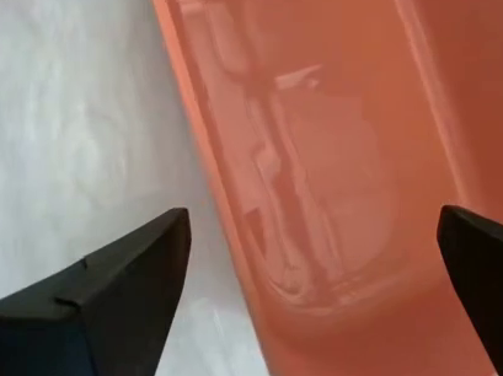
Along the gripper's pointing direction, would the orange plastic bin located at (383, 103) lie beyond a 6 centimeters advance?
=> yep
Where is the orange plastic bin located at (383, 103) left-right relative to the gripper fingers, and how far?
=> right: 4.7 centimeters
